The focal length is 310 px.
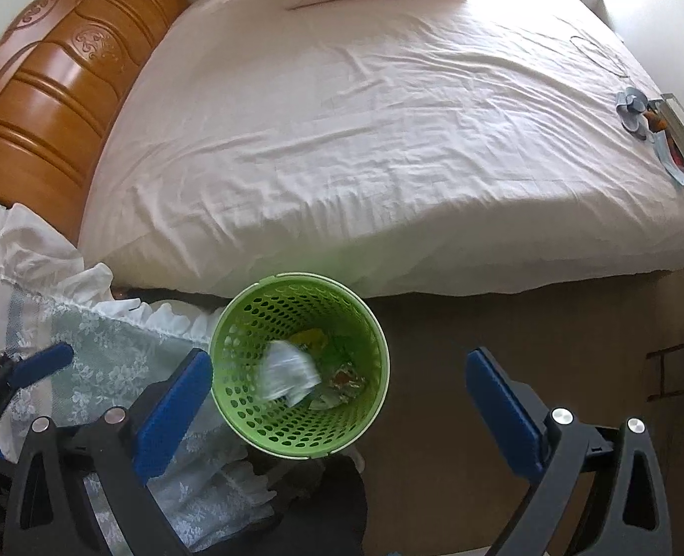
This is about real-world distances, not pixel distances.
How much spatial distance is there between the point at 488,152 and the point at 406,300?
557mm

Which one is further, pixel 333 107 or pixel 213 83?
pixel 213 83

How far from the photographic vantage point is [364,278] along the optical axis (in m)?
0.521

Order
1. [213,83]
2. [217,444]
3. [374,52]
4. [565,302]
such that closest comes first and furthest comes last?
1. [217,444]
2. [374,52]
3. [213,83]
4. [565,302]

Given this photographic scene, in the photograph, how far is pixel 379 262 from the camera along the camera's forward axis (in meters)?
0.500

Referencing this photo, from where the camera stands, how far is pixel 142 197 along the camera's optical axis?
1.861 feet

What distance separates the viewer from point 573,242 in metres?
0.459

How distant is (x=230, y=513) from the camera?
48.1 centimetres

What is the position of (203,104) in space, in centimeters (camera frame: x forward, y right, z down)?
(62.8, -34.6, -43.1)

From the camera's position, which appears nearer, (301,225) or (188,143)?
(301,225)

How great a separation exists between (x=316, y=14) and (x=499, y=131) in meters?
0.678

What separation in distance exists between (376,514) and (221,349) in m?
0.791

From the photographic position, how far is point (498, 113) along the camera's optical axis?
1.632ft

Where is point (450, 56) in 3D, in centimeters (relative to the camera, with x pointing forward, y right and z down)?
(55.6, 26.0, -51.8)

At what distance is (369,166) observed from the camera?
0.495 m

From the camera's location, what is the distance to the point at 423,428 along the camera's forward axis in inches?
32.84

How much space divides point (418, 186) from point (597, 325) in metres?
0.910
